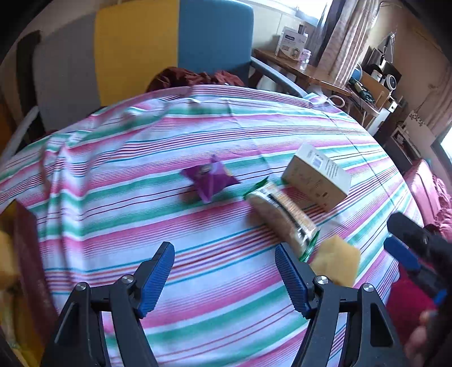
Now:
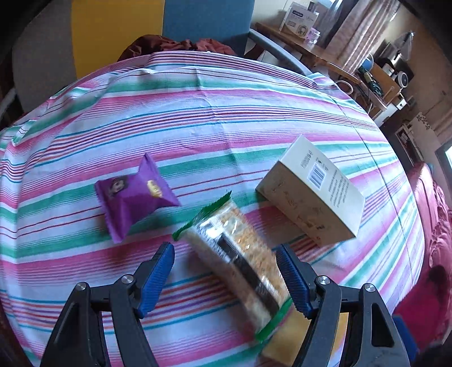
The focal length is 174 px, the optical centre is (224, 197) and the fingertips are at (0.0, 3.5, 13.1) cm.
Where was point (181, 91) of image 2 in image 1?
[219, 116]
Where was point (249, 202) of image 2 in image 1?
[279, 184]
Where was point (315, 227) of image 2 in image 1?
[321, 196]
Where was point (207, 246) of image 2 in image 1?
[264, 199]
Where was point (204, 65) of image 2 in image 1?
[229, 96]
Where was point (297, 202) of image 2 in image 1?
[307, 180]
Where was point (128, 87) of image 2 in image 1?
[182, 111]
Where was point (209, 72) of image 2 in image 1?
[236, 102]
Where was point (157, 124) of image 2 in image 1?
[210, 138]
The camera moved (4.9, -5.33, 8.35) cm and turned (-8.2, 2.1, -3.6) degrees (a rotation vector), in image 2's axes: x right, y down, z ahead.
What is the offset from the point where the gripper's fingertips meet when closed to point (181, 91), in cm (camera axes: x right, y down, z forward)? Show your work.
Same point in image 1: (219, 116)
Lens distortion: too large to triangulate
Depth by eye ≈ 19.7 cm
Right of the camera ≈ -5.8 cm
Down from the camera ≈ -14.3 cm
From the fingertips = (right, down, depth) - fingertips = (-5.8, -14.3, 19.7) - (0.0, 3.5, 13.1) = (-5.8, -17.8, 6.6) cm
Would the fingertips close on that exact spot? no
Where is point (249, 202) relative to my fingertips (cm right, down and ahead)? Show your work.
Same point in image 1: (279, 184)
Lens distortion: small
With the camera's turn undone = (279, 184) rotated by (8.2, -2.1, 3.6) degrees = (275, 162)
Parallax in y = 162 - 202 = -40 px
Pixels from centre = 162 - 197 = -35 px
Depth = (focal length * move down - pixels from centre * move ahead) / parallax = (174 * (-5.33) - (-35) * 8.35) / (-40) = (-927.42 - (-292.25)) / (-40) = -635.17 / (-40) = 15.9 cm
Right of the camera = (x - centre x) * depth / focal length = (249 - 224) * 15.9 / 174 = 2.3 cm
Down from the camera = (y - centre y) * depth / focal length = (202 - 197) * 15.9 / 174 = 0.5 cm
From the fingertips = (right, down, depth) - fingertips = (2.3, 0.5, 15.9) - (0.0, 3.5, 13.1) = (2.3, -3.0, 2.8) cm
Would the fingertips close on that exact spot? no
